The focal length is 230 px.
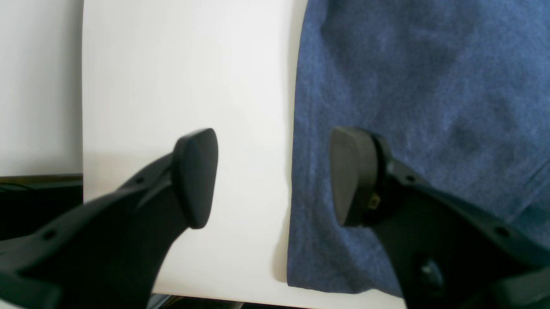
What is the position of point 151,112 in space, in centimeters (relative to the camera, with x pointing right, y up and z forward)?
(-15.8, 5.5, 28.7)

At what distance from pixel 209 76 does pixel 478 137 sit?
27.8 centimetres

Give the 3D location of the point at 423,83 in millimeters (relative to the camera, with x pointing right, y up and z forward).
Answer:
(133, 68, 216)

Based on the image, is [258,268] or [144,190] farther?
[258,268]

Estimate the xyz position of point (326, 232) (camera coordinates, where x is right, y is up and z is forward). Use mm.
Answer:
(48, -78, 242)

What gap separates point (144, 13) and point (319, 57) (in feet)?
0.75

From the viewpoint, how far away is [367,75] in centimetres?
22.8

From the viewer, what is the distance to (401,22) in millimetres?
224

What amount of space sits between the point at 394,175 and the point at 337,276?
20.5 centimetres

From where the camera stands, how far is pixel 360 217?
8.7 cm

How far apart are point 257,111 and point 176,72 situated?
0.369 feet

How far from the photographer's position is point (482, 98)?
20.7 cm

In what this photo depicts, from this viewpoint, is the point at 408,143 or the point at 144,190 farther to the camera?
the point at 408,143

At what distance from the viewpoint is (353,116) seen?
9.19 inches

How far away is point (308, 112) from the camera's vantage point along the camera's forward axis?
245 millimetres

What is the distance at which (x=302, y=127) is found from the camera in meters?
0.25

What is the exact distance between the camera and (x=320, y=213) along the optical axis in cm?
24.3

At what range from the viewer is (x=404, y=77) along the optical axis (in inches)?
8.63

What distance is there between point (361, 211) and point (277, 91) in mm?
193

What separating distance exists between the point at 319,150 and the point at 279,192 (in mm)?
63

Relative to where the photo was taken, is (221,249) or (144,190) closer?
(144,190)
